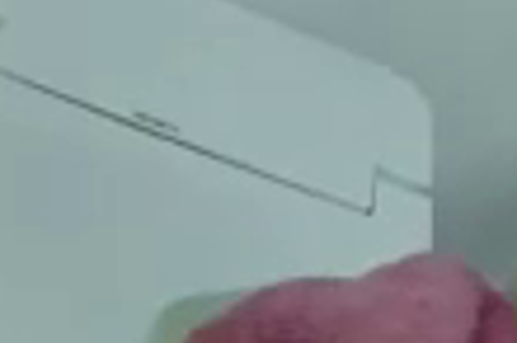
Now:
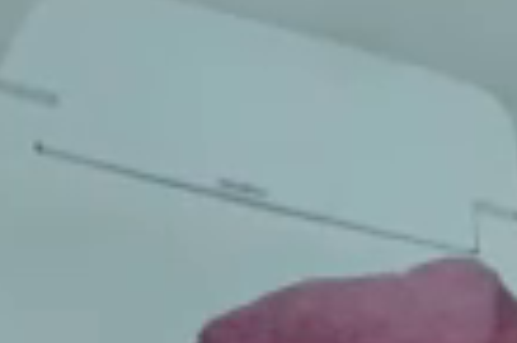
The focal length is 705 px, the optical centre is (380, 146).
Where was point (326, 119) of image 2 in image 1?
[247, 78]
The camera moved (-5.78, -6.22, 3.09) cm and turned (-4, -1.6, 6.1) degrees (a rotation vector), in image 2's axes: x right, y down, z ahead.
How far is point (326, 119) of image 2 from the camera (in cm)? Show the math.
Match in image 1: (247, 78)
Lens distortion: small
Without the rotation = (247, 78) rotated by (4, 1.6, -6.1) degrees = (257, 42)
Disparity in y = 42 - 119 = -77 px
Pixels from centre = 42 - 146 = -104 px
Depth = (focal length * move down - pixels from centre * move ahead) / disparity = (705 * (-6.22) - (-104) * 3.09) / (-77) = (-4385.1 - (-321.36)) / (-77) = -4063.74 / (-77) = 52.8 cm
